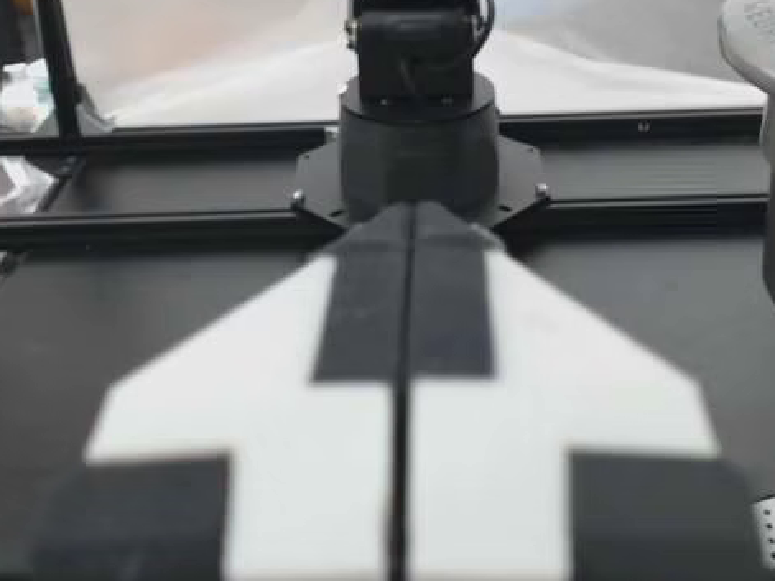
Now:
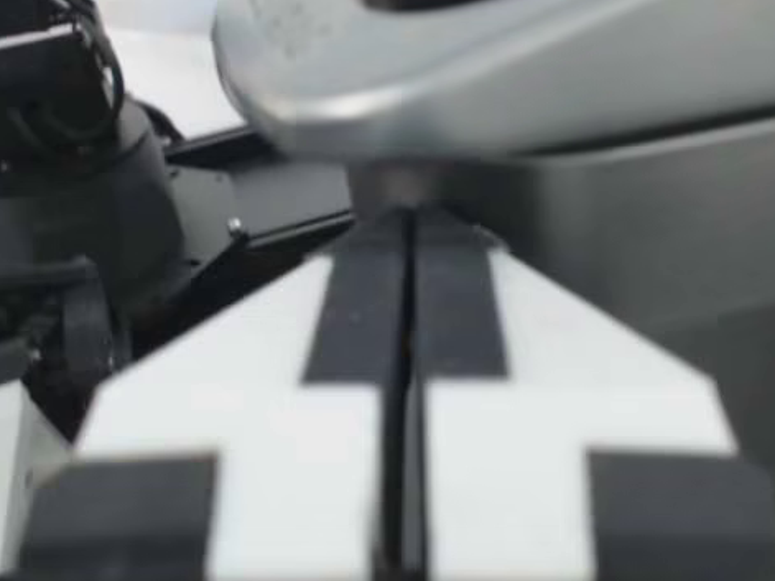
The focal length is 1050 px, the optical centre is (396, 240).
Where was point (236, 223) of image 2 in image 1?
[543, 186]
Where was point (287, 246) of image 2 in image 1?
[575, 213]
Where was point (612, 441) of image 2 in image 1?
on the gripper
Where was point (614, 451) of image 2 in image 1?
on the gripper
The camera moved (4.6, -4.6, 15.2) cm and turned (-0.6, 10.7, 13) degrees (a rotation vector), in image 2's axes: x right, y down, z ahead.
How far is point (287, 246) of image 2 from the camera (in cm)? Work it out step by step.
In image 1: (575, 213)
Lens distortion: small
Without the rotation = (575, 213) rotated by (0.6, -10.7, -13) degrees = (367, 185)
Shift in x = 367 - 287 = 80 px
Pixels from centre = 367 - 396 = -29 px
Depth = (focal length · move right - pixels from centre · move ahead) / shift = (1050 · 4.6 - (-29) · 15.2) / 80 = (4830 - (-440.8)) / 80 = 5270.8 / 80 = 65.9 cm
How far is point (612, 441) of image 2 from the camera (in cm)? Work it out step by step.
In image 1: it moves with the camera, so can't triangulate
Depth ≈ 6.5 cm
